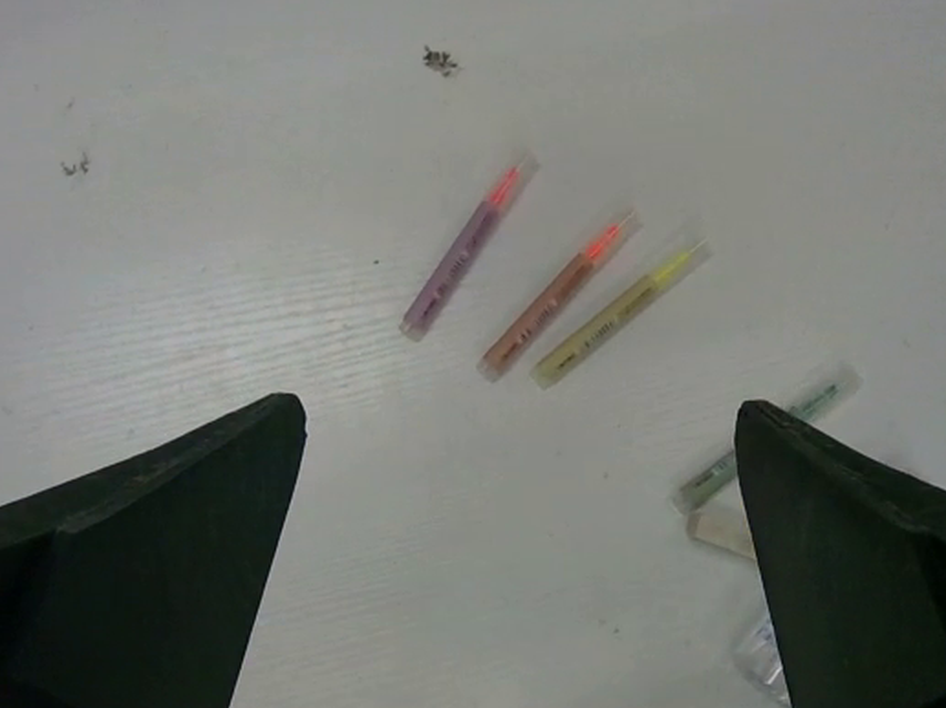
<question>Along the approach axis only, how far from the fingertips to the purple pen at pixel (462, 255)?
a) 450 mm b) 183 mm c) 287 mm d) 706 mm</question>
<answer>b</answer>
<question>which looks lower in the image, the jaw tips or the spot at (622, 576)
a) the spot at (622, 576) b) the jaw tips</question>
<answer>a</answer>
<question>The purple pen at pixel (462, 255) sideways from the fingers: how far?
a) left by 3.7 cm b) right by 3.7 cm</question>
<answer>a</answer>
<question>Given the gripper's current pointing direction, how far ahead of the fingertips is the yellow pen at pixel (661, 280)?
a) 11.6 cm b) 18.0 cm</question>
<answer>b</answer>
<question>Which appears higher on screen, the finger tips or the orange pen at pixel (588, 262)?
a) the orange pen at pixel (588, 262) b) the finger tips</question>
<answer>a</answer>
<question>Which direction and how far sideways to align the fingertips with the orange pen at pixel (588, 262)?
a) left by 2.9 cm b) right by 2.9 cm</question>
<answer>b</answer>
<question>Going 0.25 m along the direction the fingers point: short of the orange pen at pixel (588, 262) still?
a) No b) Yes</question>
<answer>a</answer>
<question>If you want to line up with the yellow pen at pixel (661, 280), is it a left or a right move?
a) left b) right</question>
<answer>b</answer>
